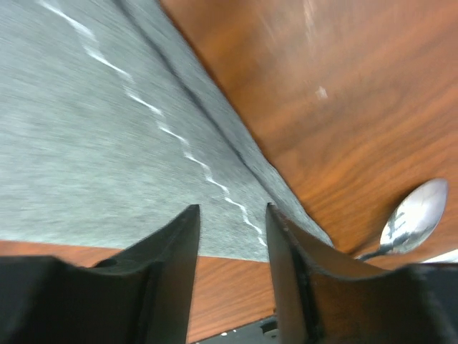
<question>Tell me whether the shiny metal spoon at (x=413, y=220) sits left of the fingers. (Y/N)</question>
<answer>N</answer>
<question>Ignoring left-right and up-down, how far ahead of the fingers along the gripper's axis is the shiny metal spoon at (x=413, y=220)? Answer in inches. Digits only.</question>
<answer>0.7</answer>
